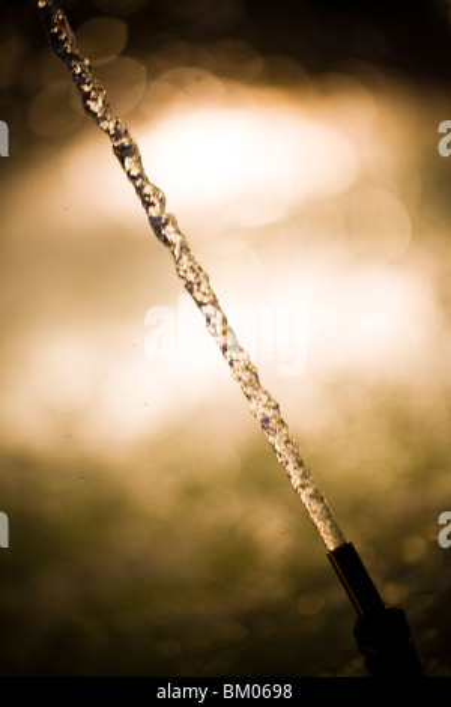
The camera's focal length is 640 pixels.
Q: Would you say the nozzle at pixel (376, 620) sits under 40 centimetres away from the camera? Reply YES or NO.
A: YES
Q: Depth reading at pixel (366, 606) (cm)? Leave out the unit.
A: 20.3
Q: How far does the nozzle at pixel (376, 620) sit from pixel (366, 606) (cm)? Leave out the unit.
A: 0.5
